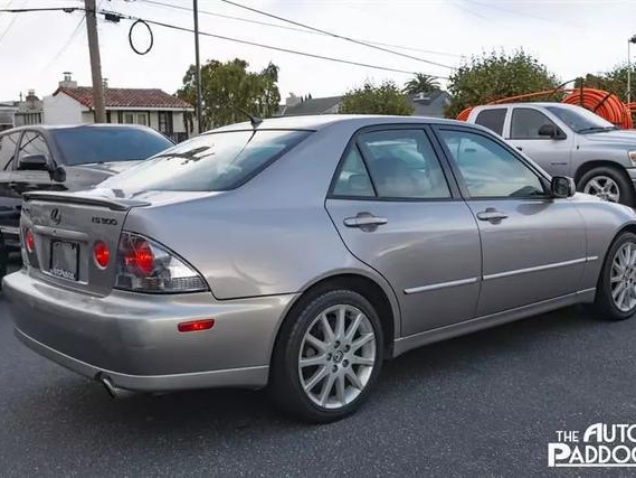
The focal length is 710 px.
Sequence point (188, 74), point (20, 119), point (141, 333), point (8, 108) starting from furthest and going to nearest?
point (20, 119), point (188, 74), point (8, 108), point (141, 333)

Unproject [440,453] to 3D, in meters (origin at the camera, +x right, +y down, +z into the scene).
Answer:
(0.54, 0.94, 3.12)

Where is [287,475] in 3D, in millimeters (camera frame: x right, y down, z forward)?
(-126, 984, 2965)

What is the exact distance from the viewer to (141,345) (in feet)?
9.60

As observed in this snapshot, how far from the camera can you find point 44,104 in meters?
52.6

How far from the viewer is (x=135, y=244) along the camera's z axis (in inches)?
118

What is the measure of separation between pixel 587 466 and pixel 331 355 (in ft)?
4.01

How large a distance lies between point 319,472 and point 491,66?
74.3 ft

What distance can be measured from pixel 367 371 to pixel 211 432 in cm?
82

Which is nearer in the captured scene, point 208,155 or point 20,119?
point 208,155

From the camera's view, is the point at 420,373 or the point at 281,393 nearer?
the point at 281,393

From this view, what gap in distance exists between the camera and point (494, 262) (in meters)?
4.11

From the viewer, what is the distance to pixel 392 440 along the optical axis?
10.7 ft

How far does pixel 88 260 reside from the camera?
10.6 feet

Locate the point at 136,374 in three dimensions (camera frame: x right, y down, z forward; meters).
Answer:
(-0.76, 0.57, 2.98)

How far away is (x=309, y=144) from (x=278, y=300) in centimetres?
88

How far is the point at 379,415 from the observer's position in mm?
3548

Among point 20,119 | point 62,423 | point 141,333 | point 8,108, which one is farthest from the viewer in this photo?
point 20,119

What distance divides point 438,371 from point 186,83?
1898 inches

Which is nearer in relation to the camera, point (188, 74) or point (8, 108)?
point (8, 108)

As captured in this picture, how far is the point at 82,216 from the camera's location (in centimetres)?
327

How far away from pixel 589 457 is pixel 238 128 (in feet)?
8.47

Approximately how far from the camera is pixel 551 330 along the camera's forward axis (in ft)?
16.3
